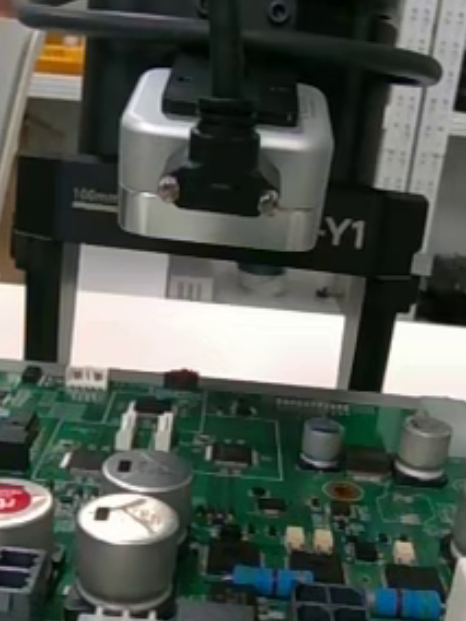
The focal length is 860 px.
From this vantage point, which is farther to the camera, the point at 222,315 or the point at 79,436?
the point at 222,315

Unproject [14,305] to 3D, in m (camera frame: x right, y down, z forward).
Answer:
(-0.205, -0.004, 0.811)

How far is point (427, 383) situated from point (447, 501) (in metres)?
0.524

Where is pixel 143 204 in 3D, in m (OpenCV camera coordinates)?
(-0.017, -0.020, 0.171)

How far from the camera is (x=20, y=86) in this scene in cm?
101.8

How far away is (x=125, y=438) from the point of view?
21.5 centimetres

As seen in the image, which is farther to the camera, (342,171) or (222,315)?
(222,315)

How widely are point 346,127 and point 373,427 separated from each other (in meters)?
0.081

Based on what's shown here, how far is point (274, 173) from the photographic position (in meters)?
0.165

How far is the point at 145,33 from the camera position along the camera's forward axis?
0.714 feet

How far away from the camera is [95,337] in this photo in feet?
2.426

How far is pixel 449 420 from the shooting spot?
0.778 feet

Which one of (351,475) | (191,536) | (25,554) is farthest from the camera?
(351,475)

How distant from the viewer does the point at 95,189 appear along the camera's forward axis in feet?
0.784

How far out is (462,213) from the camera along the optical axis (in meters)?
2.838

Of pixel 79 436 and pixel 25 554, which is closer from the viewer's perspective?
pixel 25 554

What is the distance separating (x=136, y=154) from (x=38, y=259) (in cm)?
9.8

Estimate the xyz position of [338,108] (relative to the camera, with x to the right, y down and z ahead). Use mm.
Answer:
(27, -52, 234)

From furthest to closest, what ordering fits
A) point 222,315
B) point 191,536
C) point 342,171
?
point 222,315 → point 342,171 → point 191,536

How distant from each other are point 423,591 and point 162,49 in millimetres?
151

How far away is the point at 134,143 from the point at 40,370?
109mm

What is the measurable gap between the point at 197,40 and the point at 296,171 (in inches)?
2.49

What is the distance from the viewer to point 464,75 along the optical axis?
2431 millimetres
